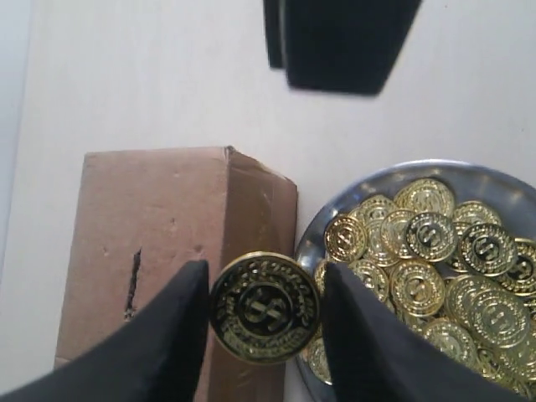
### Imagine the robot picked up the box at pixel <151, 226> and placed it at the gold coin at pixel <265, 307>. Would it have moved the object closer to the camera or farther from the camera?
closer

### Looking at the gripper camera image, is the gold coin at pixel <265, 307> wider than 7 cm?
No.

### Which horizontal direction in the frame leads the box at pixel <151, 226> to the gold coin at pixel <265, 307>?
right

